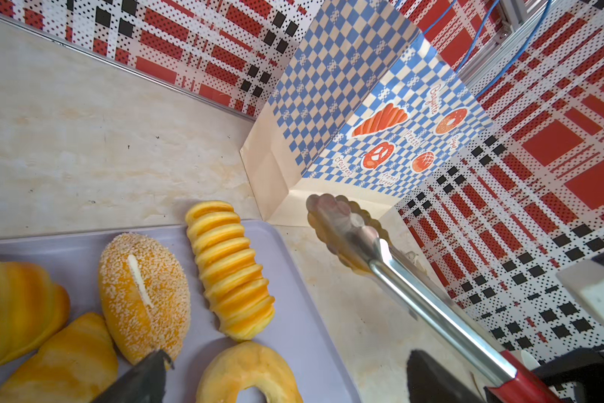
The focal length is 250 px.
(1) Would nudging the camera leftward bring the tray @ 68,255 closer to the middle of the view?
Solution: yes
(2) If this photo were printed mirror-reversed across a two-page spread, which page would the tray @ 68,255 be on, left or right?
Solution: right
